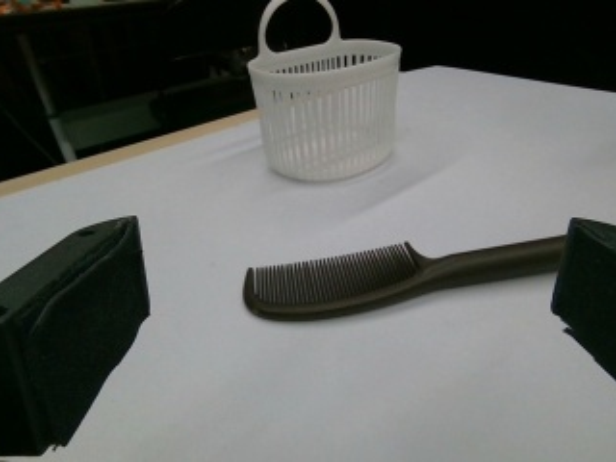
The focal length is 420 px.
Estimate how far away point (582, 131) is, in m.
0.435
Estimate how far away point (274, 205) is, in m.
0.334
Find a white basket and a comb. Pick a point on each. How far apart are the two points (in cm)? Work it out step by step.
White basket: pixel (326, 85), depth ≈ 31.0 cm
Comb: pixel (353, 283), depth ≈ 24.4 cm
Gap in the image plane ≈ 14.0 cm
Depth gap = 31.0 - 24.4 = 6.6 cm
Straight-line distance = sqrt(gap in the image plane^2 + depth gap^2) = sqrt(14.0^2 + 6.6^2) = 15.5 cm
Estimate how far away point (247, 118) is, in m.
0.585
